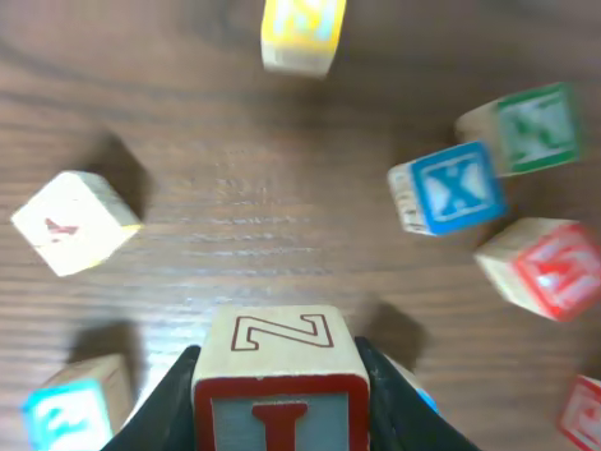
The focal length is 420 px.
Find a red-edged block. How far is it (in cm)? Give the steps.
Position in the image: (546, 266)
Edge pixels: (517, 223), (580, 312)
Span in pixels = √((580 − 517)² + (312 − 223)²) = 109 px
Actual span ≈ 4.3 cm
Depth = focal length × actual span ÷ span in pixels = 420 × 4.3 ÷ 109 = 16.6 cm
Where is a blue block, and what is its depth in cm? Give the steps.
Position in the image: (458, 191)
Edge pixels: (444, 150), (469, 225)
Span in pixels = √((469 − 444)² + (225 − 150)²) = 79 px
Actual span ≈ 3.1 cm
Depth = focal length × actual span ÷ span in pixels = 420 × 3.1 ÷ 79 = 16.5 cm
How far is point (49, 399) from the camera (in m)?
0.167
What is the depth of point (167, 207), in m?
0.193
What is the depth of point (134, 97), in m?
0.190
